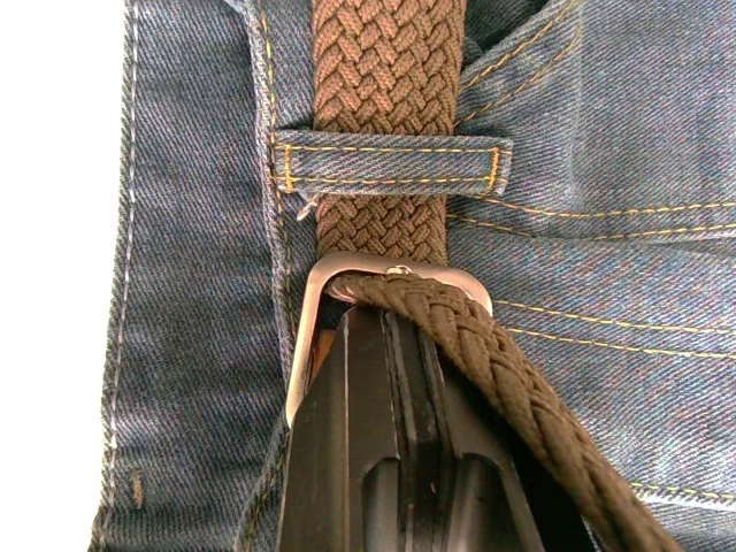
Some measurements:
Operator: Can you tell how far the silver buckle at (x=391, y=266) is from the camera?
Robot: Depth: 98mm.
Operator: What's the distance from my viewpoint to point (x=472, y=117)?
Robot: 106mm.
Operator: Say which is nearer to the lens: point (x=699, y=189) or point (x=169, y=353).
Robot: Point (x=169, y=353) sits closer.
Operator: Is the distance from the camera to point (x=133, y=71) smaller than the distance from the camera to point (x=411, y=301)? Return a boolean.
Robot: False
Operator: I need the actual distance from point (x=472, y=117) to the silver buckle at (x=391, y=266), not the on-screen one.
Robot: That's roughly 41mm.
Operator: If I'm looking through this camera, how far away is point (x=383, y=194)?
Robot: Roughly 97mm.
